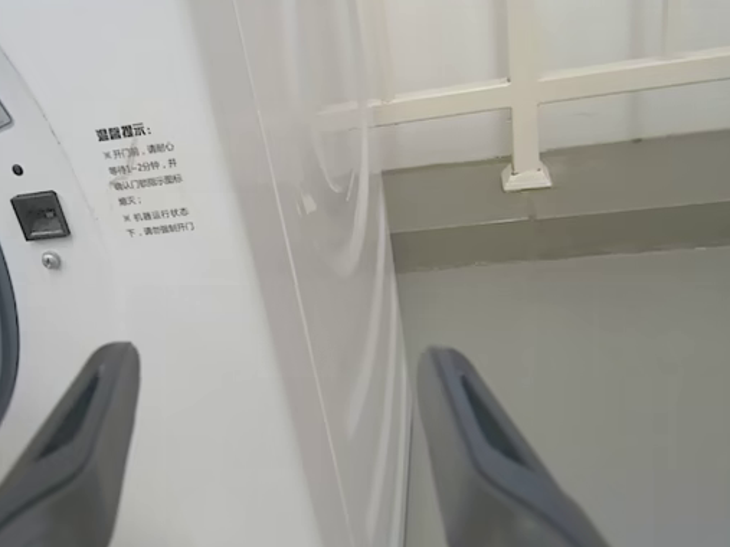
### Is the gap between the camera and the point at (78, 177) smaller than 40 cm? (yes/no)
Yes.

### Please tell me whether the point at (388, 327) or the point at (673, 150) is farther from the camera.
The point at (673, 150).

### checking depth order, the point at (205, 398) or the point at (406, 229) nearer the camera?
The point at (205, 398).

